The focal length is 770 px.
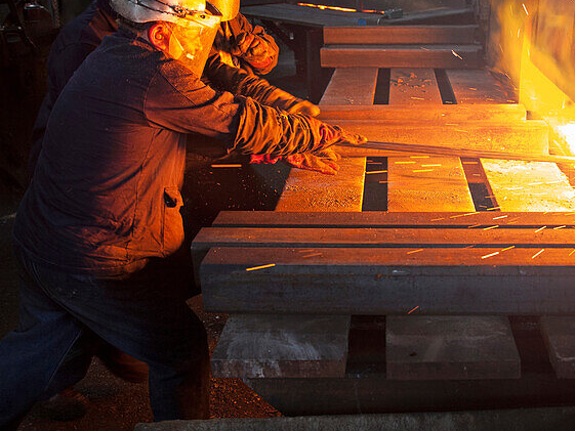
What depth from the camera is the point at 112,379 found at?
3.61 meters

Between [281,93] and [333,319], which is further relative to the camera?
[281,93]

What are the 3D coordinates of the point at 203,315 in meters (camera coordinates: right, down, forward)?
(-0.44, 0.53, 4.19)

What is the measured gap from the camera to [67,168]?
7.84 feet

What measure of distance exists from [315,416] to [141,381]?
1675 mm

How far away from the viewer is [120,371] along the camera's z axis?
10.5ft

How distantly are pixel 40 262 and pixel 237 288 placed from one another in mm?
913

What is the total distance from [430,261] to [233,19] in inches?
99.2

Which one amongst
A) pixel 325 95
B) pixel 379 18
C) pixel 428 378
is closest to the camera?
pixel 428 378

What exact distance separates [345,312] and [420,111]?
56.7 inches

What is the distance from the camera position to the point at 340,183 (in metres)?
2.49

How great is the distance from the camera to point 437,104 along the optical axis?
3.14 metres

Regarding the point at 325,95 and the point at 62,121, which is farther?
the point at 325,95

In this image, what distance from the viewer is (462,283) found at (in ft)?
5.70

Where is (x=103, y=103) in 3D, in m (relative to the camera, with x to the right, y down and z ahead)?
(-0.54, -0.33, 2.31)

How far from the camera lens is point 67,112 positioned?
238cm

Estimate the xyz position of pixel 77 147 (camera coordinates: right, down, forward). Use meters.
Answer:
(-0.62, -0.20, 2.36)

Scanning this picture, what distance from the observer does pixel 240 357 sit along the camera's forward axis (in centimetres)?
171

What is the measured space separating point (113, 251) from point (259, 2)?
25.4ft

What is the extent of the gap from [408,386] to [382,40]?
3.25 m

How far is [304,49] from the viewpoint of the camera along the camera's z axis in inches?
311

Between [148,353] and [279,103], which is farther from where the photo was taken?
[279,103]

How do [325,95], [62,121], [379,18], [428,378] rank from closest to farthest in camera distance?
[428,378] < [62,121] < [325,95] < [379,18]
